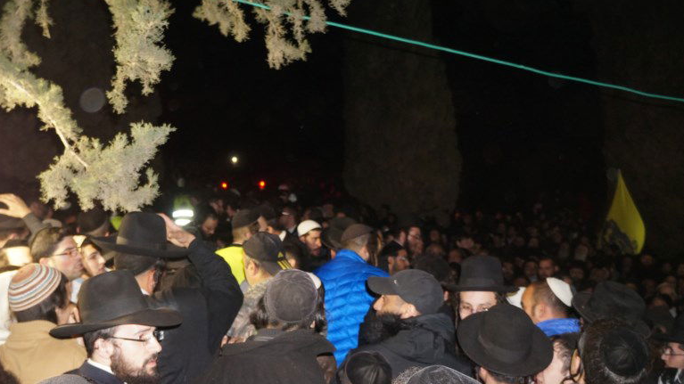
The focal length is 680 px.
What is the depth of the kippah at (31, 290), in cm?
212.0
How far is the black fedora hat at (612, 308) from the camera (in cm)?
285.0
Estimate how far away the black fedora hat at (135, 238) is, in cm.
242.0
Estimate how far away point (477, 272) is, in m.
2.880
